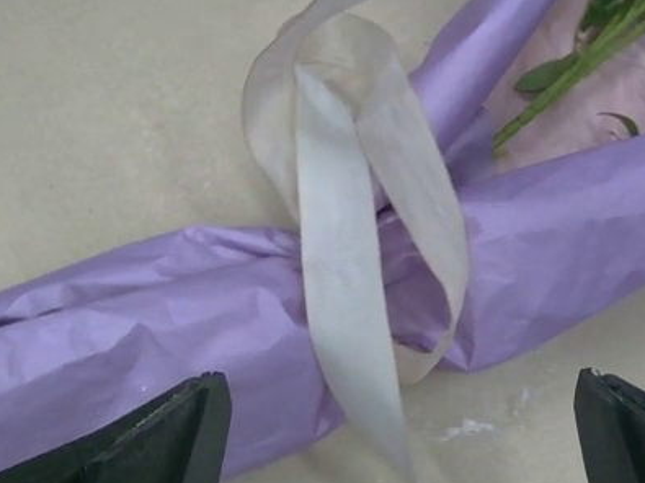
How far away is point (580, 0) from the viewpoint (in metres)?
0.348

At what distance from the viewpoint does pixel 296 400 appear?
0.233 meters

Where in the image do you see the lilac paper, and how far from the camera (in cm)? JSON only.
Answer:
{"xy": [35, 363], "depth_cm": 19.1}

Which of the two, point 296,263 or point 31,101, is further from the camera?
point 31,101

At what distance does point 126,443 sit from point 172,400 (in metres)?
0.021

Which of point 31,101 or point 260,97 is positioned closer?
point 260,97

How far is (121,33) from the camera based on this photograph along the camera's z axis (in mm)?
340

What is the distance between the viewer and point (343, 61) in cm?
24.9

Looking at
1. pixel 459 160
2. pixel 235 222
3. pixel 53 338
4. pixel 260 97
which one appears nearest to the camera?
pixel 53 338

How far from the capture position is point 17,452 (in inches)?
7.51

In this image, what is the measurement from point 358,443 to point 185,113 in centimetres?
16.4

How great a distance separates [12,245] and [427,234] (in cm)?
18.6

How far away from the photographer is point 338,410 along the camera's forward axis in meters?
0.246

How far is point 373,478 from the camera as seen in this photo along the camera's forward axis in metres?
0.288

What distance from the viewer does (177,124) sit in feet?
1.078

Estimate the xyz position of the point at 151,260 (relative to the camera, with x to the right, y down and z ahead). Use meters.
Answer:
(-0.056, 0.006, 0.245)

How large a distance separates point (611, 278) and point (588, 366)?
65 millimetres

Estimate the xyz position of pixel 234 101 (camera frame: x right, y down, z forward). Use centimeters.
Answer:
(-3.9, -6.4, 33.2)
